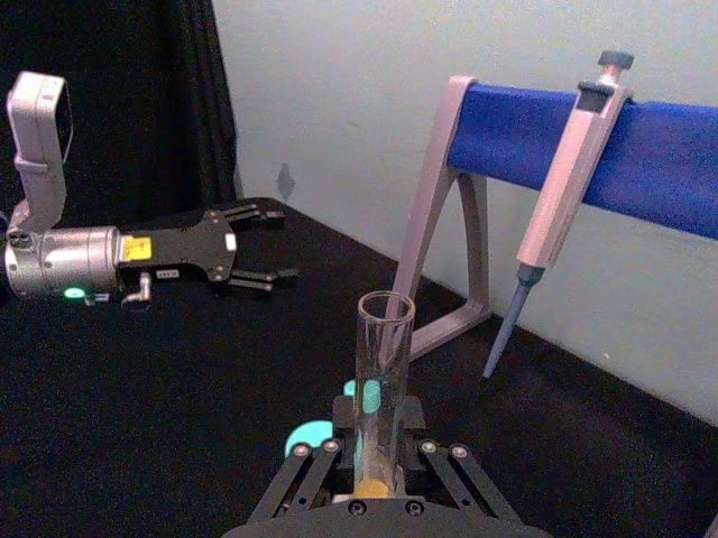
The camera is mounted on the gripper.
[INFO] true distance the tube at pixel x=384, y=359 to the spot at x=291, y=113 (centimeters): 72.9
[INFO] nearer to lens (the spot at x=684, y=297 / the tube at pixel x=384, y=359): tube at pixel x=384, y=359
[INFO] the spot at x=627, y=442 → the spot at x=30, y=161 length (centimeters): 49.4
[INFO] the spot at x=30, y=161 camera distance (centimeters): 27.9
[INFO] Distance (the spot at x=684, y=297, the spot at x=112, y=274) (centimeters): 48.6
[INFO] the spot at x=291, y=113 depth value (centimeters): 77.9
